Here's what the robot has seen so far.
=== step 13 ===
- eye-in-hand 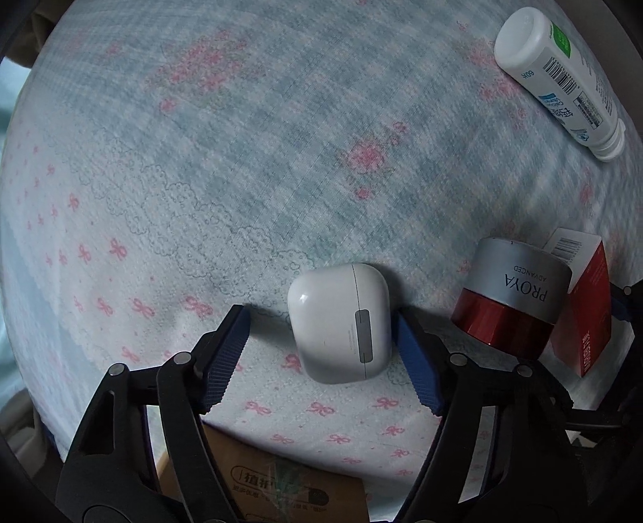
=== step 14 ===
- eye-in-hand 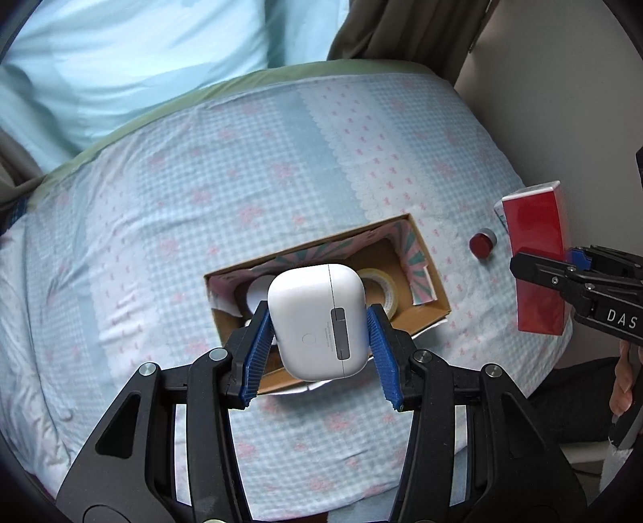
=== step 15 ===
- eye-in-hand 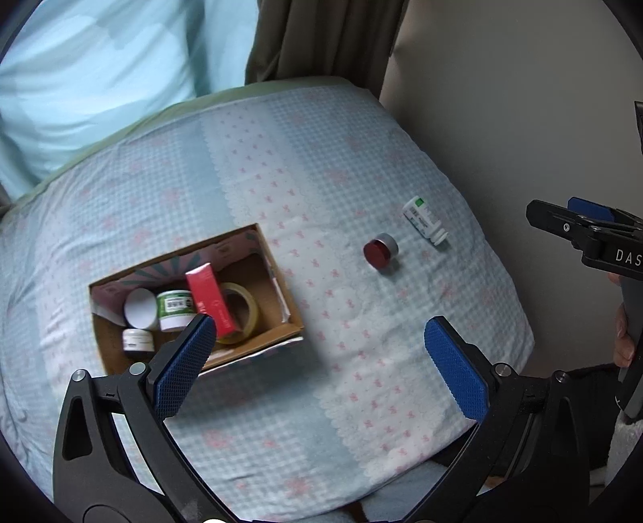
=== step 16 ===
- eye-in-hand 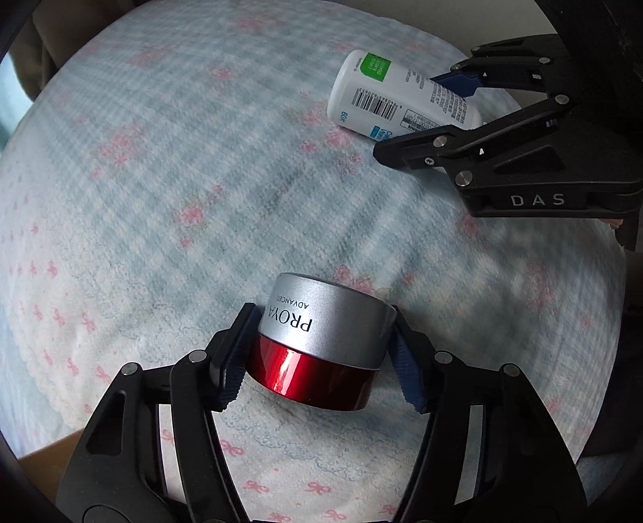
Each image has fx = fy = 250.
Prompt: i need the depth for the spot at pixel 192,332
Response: 11.1 cm

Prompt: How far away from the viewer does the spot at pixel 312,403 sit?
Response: 7.1 cm

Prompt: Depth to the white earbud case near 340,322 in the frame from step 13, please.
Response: 9.6 cm

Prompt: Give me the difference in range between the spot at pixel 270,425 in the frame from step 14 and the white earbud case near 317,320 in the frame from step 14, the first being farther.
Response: 24.0 cm

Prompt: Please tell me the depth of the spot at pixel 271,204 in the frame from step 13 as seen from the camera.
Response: 10.2 cm

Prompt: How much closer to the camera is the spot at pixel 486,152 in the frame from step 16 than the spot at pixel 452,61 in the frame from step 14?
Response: 54.3 cm

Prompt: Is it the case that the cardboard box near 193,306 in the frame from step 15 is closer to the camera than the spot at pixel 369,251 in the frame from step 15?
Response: Yep

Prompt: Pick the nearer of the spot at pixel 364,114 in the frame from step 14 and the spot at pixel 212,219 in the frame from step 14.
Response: The spot at pixel 212,219 in the frame from step 14

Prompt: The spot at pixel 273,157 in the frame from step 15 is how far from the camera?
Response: 51.9 cm

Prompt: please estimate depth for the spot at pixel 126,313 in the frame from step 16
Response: 10.7 cm

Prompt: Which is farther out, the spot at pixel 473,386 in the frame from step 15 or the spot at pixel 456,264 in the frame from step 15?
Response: The spot at pixel 456,264 in the frame from step 15

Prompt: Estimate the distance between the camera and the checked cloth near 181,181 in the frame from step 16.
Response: 12.5 cm

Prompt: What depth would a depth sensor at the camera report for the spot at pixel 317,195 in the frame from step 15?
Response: 49.6 cm

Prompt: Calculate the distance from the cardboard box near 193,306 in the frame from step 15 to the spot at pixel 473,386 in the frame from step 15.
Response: 37.1 cm

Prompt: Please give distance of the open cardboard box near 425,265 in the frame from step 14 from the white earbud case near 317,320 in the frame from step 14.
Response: 30.5 cm

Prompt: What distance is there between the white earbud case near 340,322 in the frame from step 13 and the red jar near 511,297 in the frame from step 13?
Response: 6.9 cm

